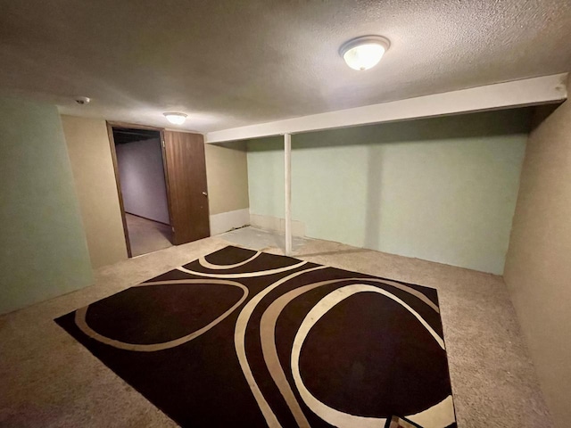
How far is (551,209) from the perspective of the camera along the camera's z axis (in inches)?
69.5

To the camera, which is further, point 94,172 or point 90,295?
point 94,172

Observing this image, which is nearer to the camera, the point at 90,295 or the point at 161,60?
the point at 161,60

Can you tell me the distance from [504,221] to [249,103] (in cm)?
367

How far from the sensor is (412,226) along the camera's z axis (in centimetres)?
360

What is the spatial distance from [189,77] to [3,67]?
1.32 m

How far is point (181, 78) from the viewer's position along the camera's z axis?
1.90m

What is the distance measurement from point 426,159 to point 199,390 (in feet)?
12.8

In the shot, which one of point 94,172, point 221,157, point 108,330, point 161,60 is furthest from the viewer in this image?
point 221,157

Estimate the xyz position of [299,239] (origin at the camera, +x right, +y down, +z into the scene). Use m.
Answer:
(0.30, 0.55, 4.71)

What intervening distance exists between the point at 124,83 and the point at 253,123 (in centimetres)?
211

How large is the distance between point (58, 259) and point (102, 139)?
1834 mm

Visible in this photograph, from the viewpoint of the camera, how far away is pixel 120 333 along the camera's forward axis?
205cm

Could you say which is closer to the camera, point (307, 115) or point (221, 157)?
point (307, 115)

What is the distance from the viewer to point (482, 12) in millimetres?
1110

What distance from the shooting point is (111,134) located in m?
3.45

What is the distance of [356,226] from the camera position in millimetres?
4172

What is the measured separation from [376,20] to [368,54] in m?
0.23

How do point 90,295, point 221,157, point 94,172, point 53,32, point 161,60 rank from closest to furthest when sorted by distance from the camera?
point 53,32 < point 161,60 < point 90,295 < point 94,172 < point 221,157

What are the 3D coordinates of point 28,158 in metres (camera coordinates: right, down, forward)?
(-2.83, -0.61, 2.40)

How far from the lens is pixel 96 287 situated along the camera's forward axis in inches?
114

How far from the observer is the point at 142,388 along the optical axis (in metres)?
1.53

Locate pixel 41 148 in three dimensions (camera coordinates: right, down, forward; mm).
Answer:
(-2777, -746, 2484)
